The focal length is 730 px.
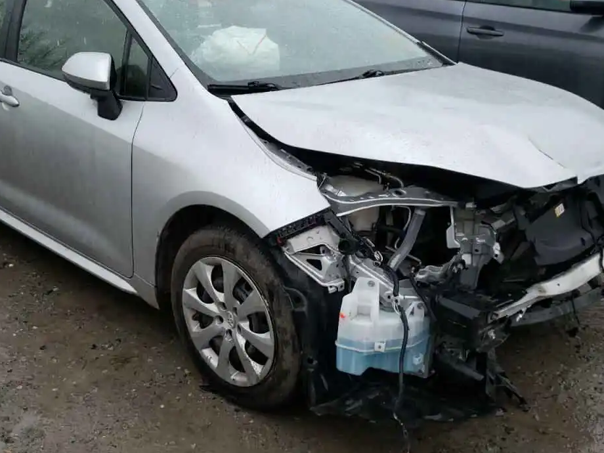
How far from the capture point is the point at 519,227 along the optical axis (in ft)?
8.28

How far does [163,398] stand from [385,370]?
0.97m

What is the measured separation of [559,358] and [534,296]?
3.05 feet

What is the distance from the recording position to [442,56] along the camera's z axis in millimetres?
3869

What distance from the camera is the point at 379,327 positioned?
2.37 metres

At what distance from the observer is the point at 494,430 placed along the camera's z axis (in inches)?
112

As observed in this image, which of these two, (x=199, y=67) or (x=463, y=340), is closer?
(x=463, y=340)

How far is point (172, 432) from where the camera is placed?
276 centimetres

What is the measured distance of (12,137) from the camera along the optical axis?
364cm

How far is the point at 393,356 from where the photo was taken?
2.46m

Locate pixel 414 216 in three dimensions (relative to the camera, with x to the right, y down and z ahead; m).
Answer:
(0.39, -0.03, 2.54)

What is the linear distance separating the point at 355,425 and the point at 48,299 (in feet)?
6.03

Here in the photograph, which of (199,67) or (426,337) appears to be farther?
(199,67)

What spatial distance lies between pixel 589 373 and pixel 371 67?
1.67 meters

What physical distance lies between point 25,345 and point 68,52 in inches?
54.9

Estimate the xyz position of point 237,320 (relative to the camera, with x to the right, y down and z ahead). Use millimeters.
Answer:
(-244, 356, 2744)

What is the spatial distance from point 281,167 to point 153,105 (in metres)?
0.71

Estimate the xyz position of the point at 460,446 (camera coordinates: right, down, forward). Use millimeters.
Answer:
(592, 824, 2754)

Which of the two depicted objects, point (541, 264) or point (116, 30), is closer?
point (541, 264)

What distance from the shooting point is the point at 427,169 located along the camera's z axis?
2.47 m

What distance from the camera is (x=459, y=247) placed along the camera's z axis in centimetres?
250
